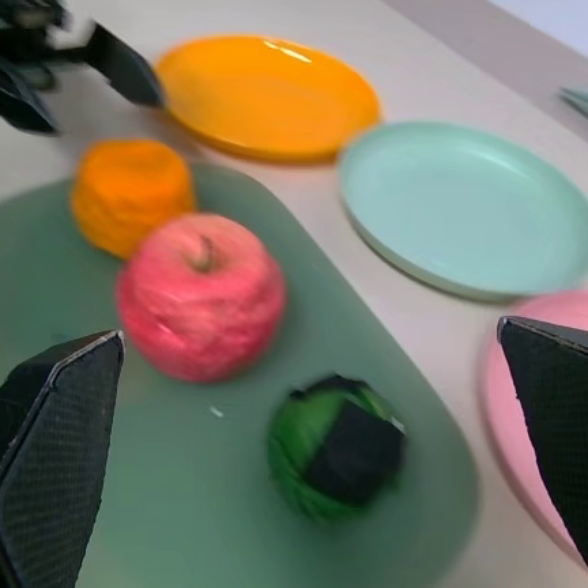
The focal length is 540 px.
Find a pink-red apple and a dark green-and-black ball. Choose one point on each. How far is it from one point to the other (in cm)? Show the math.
Pink-red apple: at (200, 290), depth ≈ 23.5 cm
Dark green-and-black ball: at (336, 437), depth ≈ 21.9 cm
Offset in the image plane ≈ 8.3 cm
Depth offset = 23.5 - 21.9 = 1.6 cm
Straight-line distance = sqrt(offset in the image plane^2 + depth offset^2) = sqrt(8.3^2 + 1.6^2) = 8.5 cm
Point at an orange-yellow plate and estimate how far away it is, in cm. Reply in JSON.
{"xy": [302, 120], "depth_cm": 46.9}
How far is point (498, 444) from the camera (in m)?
0.277
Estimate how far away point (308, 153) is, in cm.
41.8
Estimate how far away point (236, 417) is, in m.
0.277
